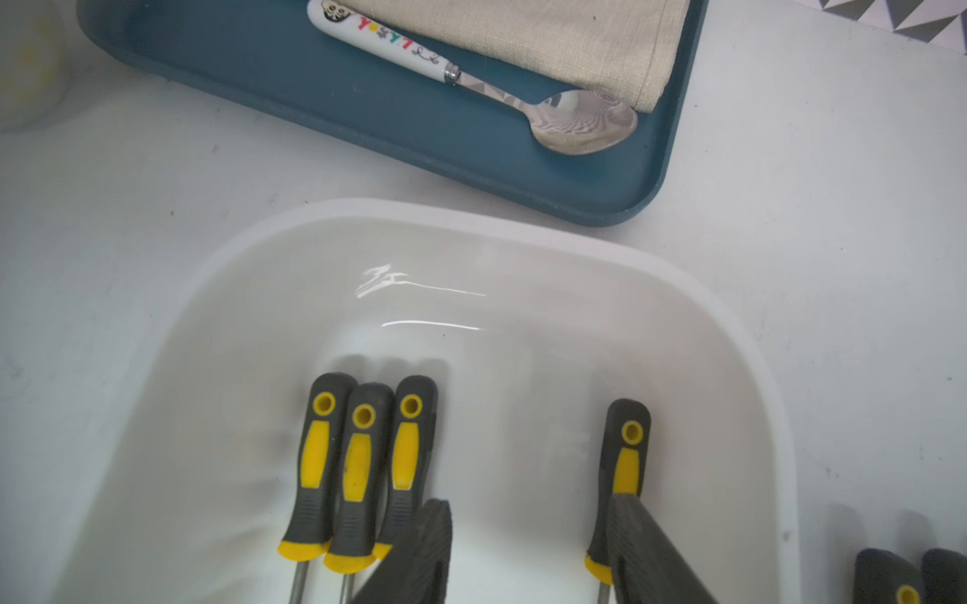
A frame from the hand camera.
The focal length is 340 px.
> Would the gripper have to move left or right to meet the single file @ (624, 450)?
The single file @ (624, 450)? right.
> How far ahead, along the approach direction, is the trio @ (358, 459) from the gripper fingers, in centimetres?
2.8 centimetres or so.
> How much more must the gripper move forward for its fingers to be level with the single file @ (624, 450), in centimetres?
3.5 centimetres in the pointing direction.
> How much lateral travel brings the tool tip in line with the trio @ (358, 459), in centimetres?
5.9 centimetres left, more or less.
